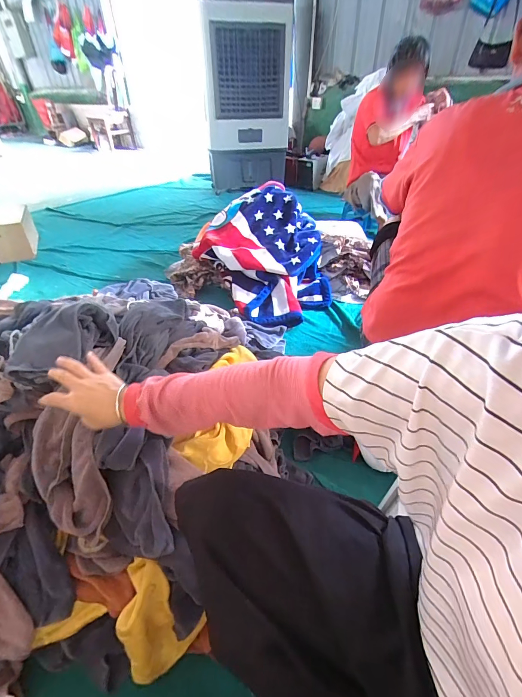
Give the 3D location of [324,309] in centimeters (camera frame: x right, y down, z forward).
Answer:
(25.9, -15.7, 136.3)

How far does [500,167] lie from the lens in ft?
1.685

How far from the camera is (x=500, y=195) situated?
52.2cm

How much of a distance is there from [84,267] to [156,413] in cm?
156.2

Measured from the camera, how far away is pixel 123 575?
0.534 meters

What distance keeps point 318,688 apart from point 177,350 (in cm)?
52.5

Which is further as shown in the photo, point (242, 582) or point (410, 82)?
point (410, 82)

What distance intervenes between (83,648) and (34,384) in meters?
0.434

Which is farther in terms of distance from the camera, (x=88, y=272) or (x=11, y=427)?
(x=88, y=272)

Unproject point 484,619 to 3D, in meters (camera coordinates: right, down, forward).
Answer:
(0.144, 0.175, 0.216)

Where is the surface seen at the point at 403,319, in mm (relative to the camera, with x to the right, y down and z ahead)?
(273, -55, 640)

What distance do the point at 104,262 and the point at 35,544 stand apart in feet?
5.021

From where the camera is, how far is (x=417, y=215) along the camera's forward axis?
1.944 ft

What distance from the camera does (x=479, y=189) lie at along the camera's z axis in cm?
53.4

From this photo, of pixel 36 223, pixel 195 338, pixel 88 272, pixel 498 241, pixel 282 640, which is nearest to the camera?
pixel 282 640

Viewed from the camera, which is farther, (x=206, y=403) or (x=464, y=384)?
(x=206, y=403)

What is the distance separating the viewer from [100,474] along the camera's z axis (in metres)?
0.507

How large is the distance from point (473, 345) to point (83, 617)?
682 mm

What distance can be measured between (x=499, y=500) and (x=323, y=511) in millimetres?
227

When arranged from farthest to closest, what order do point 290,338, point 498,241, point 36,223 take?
1. point 36,223
2. point 290,338
3. point 498,241

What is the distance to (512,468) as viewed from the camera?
19.1 cm

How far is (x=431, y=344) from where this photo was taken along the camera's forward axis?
0.232 m

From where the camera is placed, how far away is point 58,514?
19.97 inches
